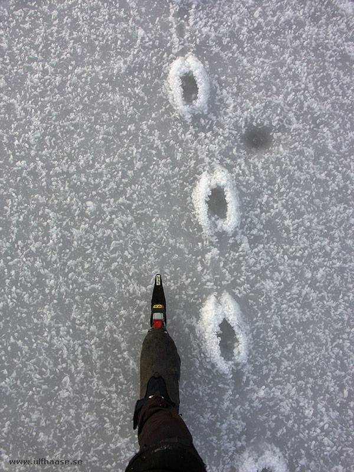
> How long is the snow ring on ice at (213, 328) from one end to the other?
9.1 inches
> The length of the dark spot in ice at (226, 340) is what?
4.9 inches
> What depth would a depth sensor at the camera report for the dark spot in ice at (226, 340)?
46.7 inches
